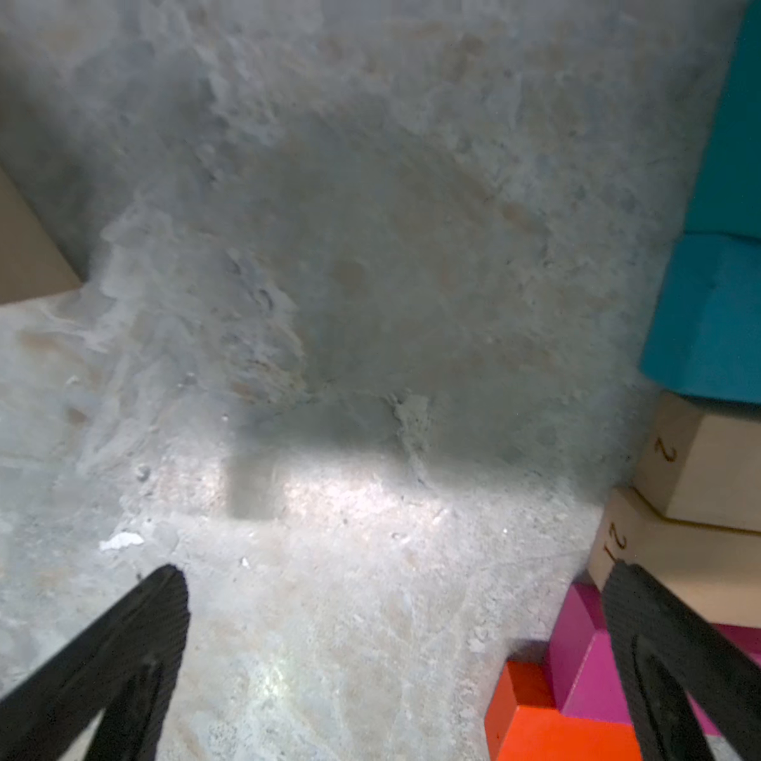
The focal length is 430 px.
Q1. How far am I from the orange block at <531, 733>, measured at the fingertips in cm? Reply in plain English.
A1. I estimate 6.2cm.

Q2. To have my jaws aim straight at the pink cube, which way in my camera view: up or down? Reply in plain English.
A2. Shift down, then it points at the pink cube.

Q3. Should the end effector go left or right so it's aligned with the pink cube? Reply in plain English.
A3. For the pink cube, it's right.

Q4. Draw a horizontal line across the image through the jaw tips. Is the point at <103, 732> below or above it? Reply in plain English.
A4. The point at <103, 732> appears below the jaw tips in the image.

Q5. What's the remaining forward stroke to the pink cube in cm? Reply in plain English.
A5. 0.6cm forward.

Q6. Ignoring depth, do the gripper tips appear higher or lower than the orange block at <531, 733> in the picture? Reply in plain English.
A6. The gripper tips are higher in the picture.

